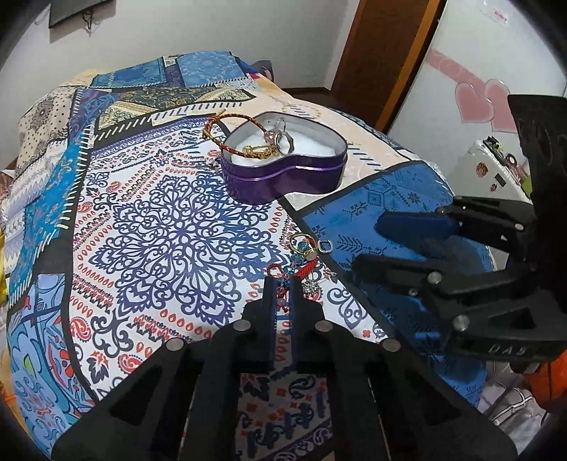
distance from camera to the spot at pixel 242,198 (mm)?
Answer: Roughly 160 mm from the viewpoint.
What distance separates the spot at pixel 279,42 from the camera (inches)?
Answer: Estimated at 48.2 in.
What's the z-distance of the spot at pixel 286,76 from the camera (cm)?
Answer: Close to 156.2 cm.
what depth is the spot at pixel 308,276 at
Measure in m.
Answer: About 0.132 m.
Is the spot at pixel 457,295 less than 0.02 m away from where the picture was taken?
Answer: No
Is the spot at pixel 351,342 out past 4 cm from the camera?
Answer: Yes
